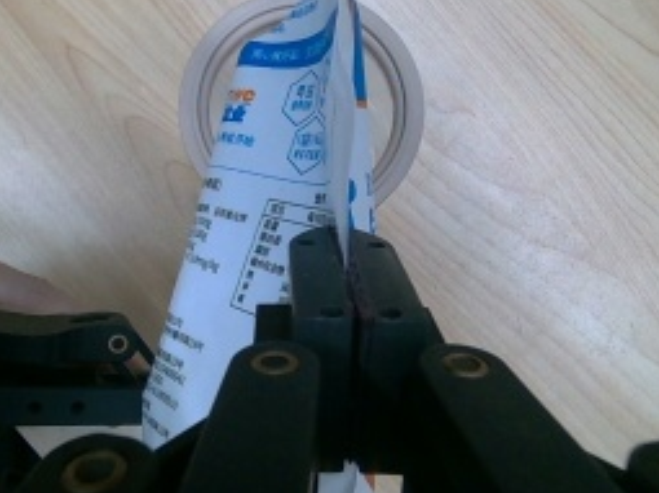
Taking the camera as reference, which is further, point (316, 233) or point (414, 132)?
point (414, 132)

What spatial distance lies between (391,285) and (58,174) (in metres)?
0.225

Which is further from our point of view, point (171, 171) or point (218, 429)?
point (171, 171)

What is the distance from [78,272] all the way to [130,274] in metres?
0.025

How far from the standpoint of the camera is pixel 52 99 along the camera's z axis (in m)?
0.263

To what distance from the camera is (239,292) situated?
0.438ft

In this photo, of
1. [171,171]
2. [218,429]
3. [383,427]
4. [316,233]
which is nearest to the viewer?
[218,429]

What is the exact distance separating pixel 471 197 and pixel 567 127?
59 millimetres

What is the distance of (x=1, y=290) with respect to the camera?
0.162m

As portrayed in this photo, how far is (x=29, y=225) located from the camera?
0.260 metres

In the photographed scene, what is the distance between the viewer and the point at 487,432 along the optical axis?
0.062m

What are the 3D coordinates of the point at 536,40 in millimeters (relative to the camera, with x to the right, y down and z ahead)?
(102, -102, 287)

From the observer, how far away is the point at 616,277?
0.941ft

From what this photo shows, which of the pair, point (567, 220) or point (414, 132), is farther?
point (567, 220)

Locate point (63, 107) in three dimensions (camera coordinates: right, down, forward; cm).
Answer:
(-12.9, -6.8, 26.4)

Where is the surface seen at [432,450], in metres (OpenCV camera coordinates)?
(0.013, 0.025, 0.070)

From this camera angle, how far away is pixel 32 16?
0.264m

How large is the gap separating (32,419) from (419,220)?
20.0cm

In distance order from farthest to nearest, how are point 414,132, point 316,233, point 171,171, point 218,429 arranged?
point 171,171 → point 414,132 → point 316,233 → point 218,429

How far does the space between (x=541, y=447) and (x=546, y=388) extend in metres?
0.242

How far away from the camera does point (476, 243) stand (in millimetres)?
281

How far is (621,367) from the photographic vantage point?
28.6 cm

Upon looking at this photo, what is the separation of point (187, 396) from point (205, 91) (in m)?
0.098
